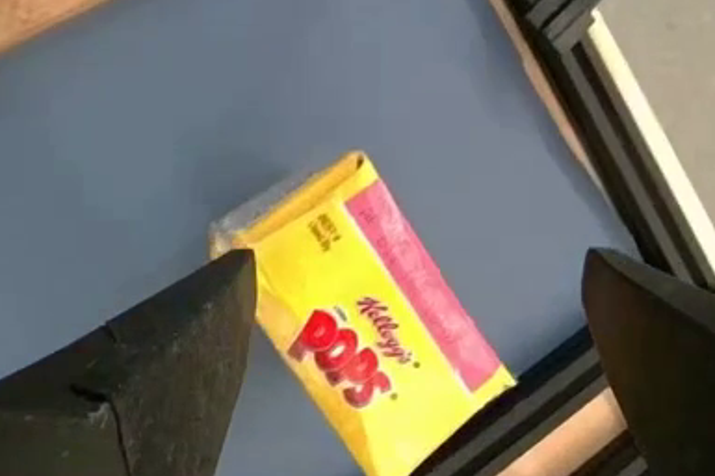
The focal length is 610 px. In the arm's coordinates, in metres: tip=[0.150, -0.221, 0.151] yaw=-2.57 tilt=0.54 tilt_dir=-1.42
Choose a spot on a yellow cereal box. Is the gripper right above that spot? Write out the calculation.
Yellow cereal box: at (366, 322)
Going straight down, the gripper lands at: (390, 272)
Gap right in the picture ≈ -0.006 m
Gap up in the picture ≈ -0.011 m
Picture right, in the arm's axes = (cos(yaw), sin(yaw)) = (cos(-2.57), sin(-2.57)) = (-0.841, -0.541)
Picture up, in the arm's axes = (-sin(yaw), cos(yaw)) = (0.541, -0.841)
Move = gap right × picture right + gap up × picture up = -0.006 × (-0.841, -0.541) + (-0.011) × (0.541, -0.841) = (-0.001, 0.012) m
Goal = tip + move = (0.150, -0.221) + (-0.001, 0.012) = (0.149, -0.209) m
Length of the move = √((-0.001)² + 0.012²) = 0.012 m
Lined up (within 0.02 m)? 0.012 < 0.02, so yes
